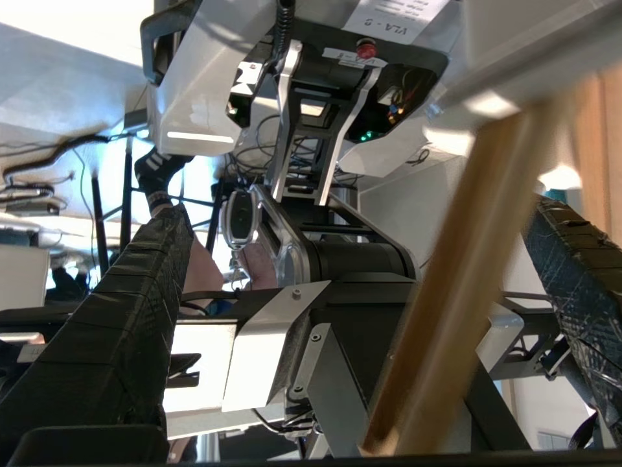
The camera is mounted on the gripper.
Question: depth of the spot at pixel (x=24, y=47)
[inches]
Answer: approx. 34.8 inches

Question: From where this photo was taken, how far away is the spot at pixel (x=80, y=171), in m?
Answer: approx. 1.479 metres

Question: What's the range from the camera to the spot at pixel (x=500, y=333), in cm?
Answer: approx. 50.4 centimetres

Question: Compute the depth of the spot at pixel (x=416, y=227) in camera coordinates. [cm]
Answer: approx. 155.4 centimetres

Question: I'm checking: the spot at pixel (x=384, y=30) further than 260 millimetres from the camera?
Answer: yes

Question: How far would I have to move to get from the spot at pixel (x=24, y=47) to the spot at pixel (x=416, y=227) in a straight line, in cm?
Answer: approx. 124.3 centimetres

